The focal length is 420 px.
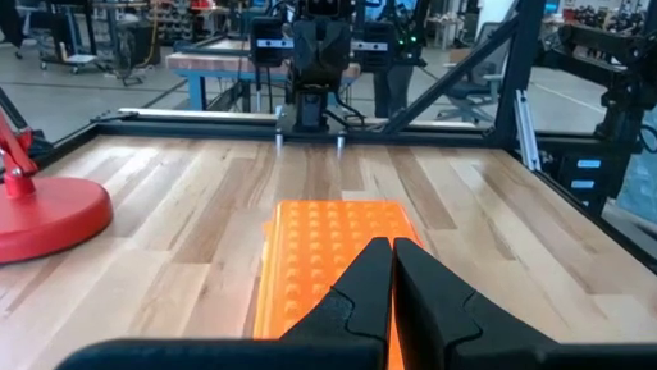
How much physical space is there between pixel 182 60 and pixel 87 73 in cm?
364.7

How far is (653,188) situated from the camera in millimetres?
1733

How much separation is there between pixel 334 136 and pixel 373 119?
110 mm

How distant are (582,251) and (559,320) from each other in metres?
0.14

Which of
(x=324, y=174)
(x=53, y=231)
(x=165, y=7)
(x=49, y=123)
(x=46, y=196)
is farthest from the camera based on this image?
(x=165, y=7)

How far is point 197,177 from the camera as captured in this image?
1.940 ft

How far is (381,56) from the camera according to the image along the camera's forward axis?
0.56 m

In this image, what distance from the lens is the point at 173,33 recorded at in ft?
14.39

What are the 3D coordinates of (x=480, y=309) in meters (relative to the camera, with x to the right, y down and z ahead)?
(0.025, 0.020, 0.066)

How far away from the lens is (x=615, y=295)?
36.9 cm

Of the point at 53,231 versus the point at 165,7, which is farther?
the point at 165,7

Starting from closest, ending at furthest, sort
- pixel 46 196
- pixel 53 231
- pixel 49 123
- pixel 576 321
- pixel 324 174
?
pixel 576 321
pixel 53 231
pixel 46 196
pixel 324 174
pixel 49 123

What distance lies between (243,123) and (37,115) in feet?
10.24

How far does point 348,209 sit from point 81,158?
0.48 metres

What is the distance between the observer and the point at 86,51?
4.56 m

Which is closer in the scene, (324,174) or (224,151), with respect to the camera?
(324,174)

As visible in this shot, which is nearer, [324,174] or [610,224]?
[610,224]

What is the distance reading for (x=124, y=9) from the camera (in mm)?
4332

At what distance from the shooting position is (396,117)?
0.75m

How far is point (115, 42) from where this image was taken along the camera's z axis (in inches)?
169.55

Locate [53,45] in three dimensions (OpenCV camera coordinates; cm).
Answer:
(-286.5, -145.7, 452.7)

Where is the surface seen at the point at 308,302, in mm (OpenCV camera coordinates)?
(-11, 69, 244)

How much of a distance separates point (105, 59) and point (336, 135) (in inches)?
180.93
